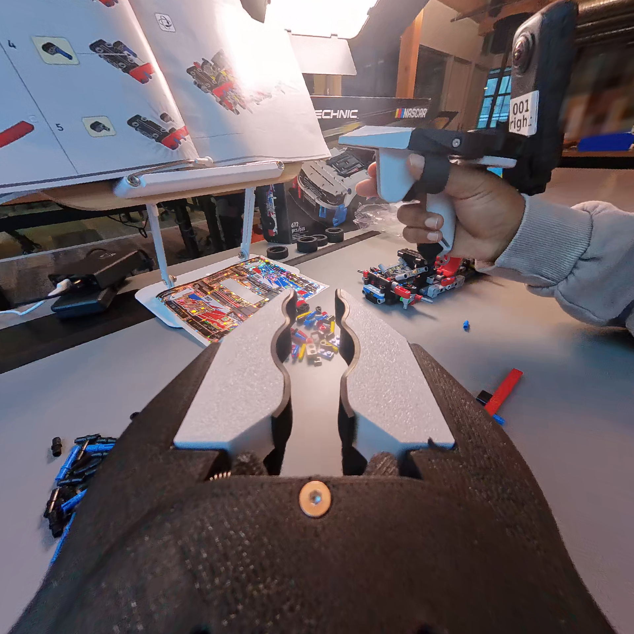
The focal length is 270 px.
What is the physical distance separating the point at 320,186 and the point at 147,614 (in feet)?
2.032

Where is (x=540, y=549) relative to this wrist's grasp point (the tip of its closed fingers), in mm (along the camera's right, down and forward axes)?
(40, 56, -105)

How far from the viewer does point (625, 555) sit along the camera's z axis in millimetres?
142

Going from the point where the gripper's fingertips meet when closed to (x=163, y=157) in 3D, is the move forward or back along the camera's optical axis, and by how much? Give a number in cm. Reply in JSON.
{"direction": "forward", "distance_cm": 11.9}

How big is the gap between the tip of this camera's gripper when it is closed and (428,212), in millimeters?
185

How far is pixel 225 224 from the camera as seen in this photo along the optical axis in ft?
7.202

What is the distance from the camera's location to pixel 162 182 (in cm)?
26.7

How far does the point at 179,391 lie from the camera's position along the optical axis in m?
0.076

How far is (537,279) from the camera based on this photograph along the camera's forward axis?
263 millimetres

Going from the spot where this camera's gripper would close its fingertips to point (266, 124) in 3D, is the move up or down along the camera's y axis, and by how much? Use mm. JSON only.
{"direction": "up", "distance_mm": 253}

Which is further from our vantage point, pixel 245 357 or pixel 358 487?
pixel 245 357

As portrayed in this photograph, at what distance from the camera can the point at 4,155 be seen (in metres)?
0.207

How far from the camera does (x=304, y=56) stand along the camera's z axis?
0.543 m

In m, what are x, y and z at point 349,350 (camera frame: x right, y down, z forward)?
(0.013, 0.013, 0.103)

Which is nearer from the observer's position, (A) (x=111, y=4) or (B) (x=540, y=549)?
(B) (x=540, y=549)

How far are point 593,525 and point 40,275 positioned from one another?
333.5 centimetres

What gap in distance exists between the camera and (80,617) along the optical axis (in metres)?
0.038

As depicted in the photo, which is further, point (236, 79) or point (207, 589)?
point (236, 79)

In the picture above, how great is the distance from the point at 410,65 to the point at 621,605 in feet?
15.396

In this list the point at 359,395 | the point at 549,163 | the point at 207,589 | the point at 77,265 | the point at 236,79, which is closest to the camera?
the point at 207,589

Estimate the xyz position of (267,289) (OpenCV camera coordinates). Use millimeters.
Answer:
(-75, -42, 407)

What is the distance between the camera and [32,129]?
0.216 meters

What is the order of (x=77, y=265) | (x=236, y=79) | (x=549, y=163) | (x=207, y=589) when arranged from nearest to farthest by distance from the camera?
1. (x=207, y=589)
2. (x=549, y=163)
3. (x=236, y=79)
4. (x=77, y=265)

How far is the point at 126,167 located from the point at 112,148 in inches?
0.70

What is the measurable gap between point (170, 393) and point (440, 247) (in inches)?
11.32

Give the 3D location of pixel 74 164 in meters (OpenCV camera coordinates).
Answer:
(-0.211, -0.133, 0.232)

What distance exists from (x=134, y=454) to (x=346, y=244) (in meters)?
0.570
